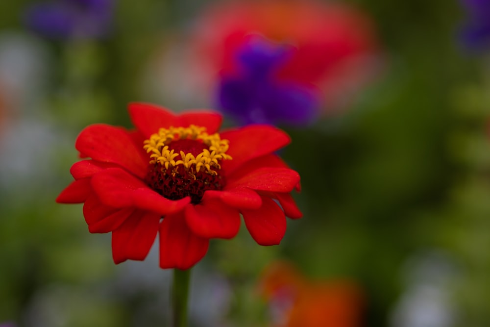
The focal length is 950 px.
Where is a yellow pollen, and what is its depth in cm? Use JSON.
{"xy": [188, 158], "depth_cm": 24.5}
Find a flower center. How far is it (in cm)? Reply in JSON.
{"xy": [185, 162], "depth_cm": 24.3}
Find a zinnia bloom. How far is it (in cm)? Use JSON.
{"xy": [180, 184], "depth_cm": 24.1}
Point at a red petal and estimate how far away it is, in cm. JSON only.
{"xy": [132, 192], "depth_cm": 21.9}
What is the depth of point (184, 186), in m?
0.24
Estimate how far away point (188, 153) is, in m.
0.25
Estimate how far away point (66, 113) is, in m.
0.36
